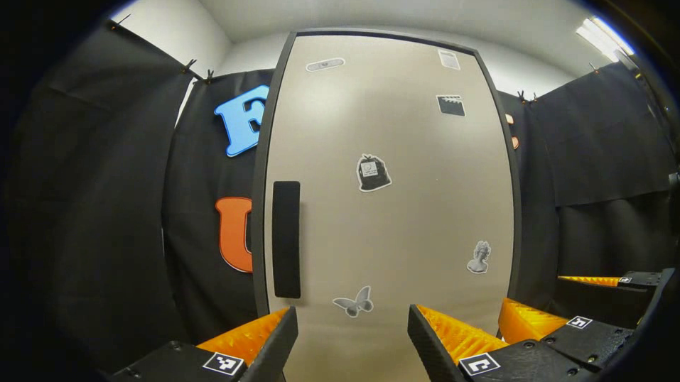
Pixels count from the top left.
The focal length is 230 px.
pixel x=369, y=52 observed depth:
33.1 cm
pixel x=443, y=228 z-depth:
26.6 cm
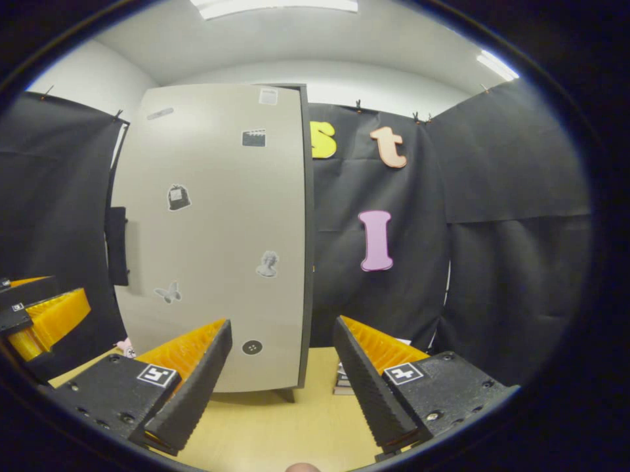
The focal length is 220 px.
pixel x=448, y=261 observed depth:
93.0 cm
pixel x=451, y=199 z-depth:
91.0 cm
